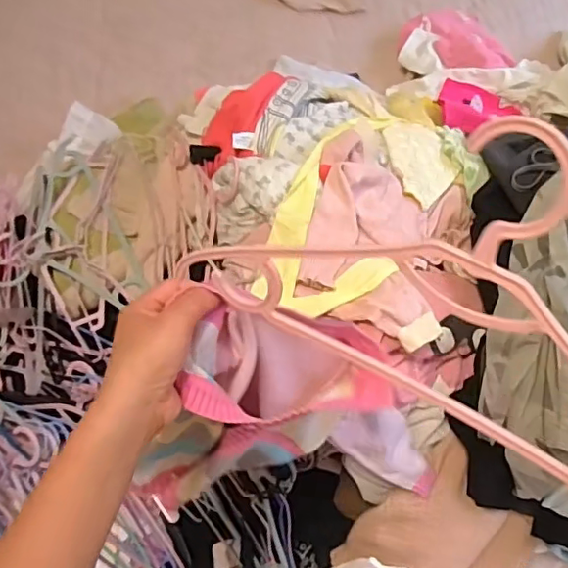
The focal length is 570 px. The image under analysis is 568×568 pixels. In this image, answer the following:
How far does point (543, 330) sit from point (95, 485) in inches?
11.99

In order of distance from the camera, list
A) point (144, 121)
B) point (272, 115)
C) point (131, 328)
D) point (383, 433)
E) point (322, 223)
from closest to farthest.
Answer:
point (131, 328), point (383, 433), point (322, 223), point (272, 115), point (144, 121)

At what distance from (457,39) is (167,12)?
662 mm

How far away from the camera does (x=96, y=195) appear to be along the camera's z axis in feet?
3.334

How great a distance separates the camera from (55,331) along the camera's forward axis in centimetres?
95.5

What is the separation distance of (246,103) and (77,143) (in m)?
0.449

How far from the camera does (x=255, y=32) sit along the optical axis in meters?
1.346

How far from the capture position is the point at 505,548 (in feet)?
2.601

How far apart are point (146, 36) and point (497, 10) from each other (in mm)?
795

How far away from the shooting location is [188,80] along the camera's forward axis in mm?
1335

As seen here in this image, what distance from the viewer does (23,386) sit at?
99.1 centimetres

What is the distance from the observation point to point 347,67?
1292 mm

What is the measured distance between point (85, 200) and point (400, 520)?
708mm

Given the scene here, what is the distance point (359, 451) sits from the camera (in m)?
0.674

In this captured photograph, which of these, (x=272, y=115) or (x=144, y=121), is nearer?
(x=272, y=115)

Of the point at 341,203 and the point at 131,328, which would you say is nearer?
the point at 131,328

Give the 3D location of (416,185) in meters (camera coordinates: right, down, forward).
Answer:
(0.204, -0.148, 0.846)

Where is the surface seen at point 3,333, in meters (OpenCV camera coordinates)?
(-0.438, 0.080, 1.004)

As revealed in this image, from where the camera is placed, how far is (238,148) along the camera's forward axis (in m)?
0.845

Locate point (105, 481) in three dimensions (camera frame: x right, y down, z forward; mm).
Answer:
(-116, 132, 406)

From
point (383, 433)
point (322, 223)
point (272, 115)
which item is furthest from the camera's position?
point (272, 115)

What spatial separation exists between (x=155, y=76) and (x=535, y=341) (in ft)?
3.418

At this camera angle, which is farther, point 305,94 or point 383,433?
point 305,94
